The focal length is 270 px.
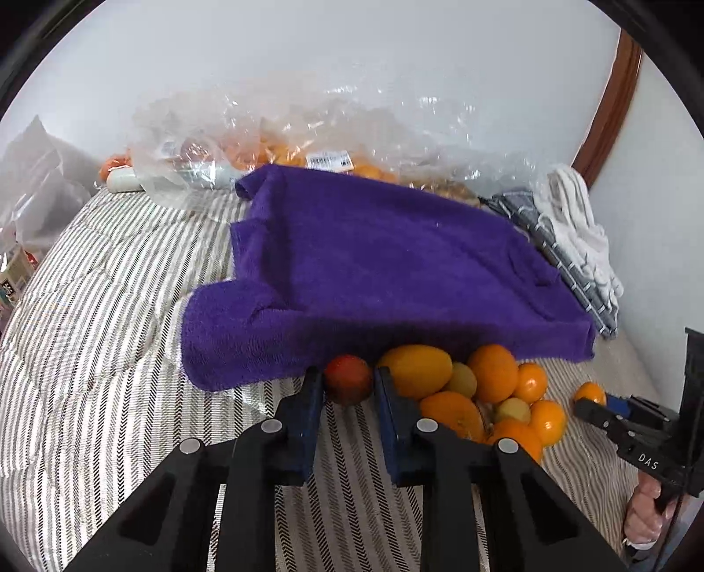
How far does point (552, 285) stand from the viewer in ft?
0.850

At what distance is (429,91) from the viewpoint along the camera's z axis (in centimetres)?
31.8

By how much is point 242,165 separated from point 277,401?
242 mm

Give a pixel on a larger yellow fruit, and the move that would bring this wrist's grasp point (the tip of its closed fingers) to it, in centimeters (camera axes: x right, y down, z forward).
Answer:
(418,370), offset (3.4, -0.3, -0.3)

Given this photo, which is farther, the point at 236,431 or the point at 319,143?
the point at 319,143

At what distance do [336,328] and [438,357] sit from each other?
55 mm

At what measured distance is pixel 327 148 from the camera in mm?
314

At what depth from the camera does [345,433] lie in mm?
127

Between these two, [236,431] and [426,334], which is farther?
[426,334]

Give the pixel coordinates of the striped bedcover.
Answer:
(110,352)

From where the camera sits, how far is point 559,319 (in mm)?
235

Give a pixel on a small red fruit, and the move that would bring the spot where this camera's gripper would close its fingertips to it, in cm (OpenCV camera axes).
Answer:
(349, 379), offset (0.0, -0.2, -1.6)

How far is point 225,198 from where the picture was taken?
24.8cm

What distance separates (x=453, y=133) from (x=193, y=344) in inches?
17.12

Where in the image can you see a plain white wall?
(352, 53)

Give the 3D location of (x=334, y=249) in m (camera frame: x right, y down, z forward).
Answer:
(-0.012, -0.047, 0.222)

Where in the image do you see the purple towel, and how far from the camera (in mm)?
[374, 264], 221 mm

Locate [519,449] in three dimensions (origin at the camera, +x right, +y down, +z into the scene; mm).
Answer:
(53, 45, 63)

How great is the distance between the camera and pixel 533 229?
36.0 centimetres

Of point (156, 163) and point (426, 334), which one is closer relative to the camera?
point (426, 334)

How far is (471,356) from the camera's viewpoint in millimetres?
157

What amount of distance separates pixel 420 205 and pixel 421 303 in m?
0.156
